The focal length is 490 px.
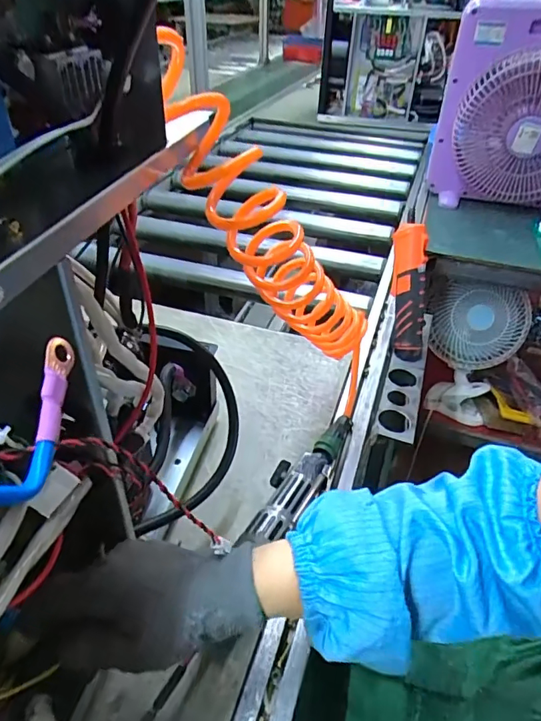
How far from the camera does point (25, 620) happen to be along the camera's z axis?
29.1 centimetres

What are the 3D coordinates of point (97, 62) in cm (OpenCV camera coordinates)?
(-8.9, -15.4, 25.2)

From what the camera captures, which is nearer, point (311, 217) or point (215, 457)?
point (215, 457)

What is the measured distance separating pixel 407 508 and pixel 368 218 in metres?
0.898

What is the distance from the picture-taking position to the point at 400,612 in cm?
28.9

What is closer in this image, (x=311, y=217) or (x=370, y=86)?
(x=311, y=217)

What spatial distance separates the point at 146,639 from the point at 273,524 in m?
0.161

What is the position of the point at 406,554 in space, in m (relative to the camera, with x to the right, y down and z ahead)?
(0.086, 0.122, 0.309)

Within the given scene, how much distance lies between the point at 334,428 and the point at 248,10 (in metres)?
2.371

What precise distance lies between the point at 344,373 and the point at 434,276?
483 millimetres

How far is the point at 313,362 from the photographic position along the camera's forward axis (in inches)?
25.66

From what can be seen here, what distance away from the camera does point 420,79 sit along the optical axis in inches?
54.69

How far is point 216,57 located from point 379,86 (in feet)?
2.954

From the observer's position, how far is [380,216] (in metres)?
1.104

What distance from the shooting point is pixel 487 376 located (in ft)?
3.580

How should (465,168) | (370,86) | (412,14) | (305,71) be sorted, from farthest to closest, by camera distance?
(305,71) → (370,86) → (412,14) → (465,168)

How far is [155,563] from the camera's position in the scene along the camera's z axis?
1.027 feet

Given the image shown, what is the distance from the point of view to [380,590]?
0.945 ft

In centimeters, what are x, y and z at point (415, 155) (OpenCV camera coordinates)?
(41.2, -58.2, 138.7)

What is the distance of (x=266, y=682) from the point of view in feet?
1.233

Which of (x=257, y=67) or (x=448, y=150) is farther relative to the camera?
(x=257, y=67)

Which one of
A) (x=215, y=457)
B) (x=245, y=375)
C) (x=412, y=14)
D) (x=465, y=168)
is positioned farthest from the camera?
(x=412, y=14)

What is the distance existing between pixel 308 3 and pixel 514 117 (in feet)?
4.928
